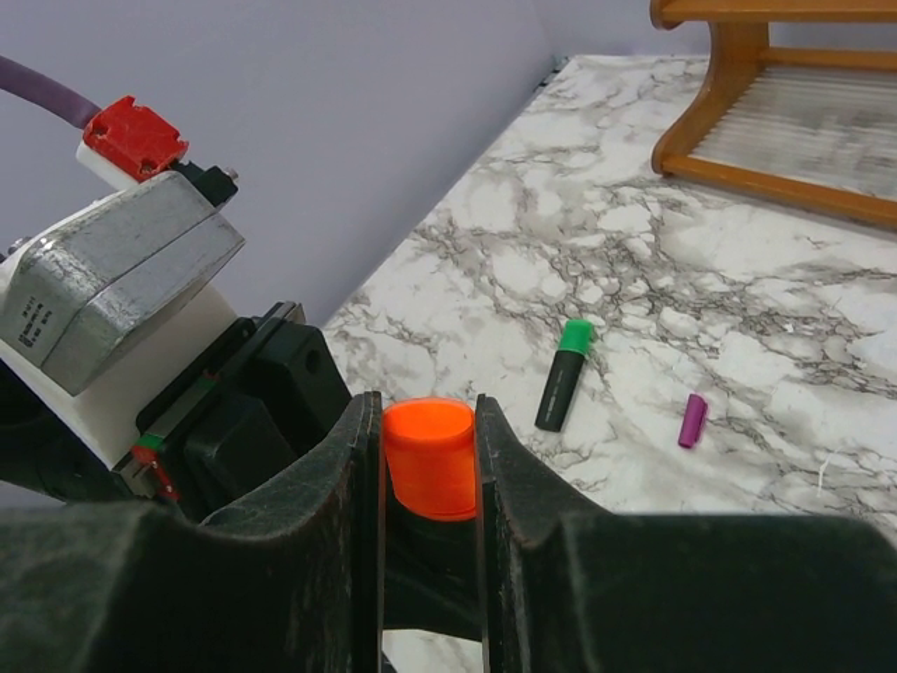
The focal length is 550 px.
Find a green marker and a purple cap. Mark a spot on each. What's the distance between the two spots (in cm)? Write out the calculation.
Green marker: at (571, 351), depth ≈ 49.1 cm
Purple cap: at (695, 410), depth ≈ 41.7 cm
Offset across the image ≈ 9.1 cm
Depth offset = 49.1 - 41.7 = 7.4 cm
Straight-line distance = √(offset across the image² + depth offset²) = √(9.1² + 7.4²) = 11.7 cm
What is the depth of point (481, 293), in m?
0.609
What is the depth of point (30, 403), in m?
0.181
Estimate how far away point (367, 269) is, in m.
0.776
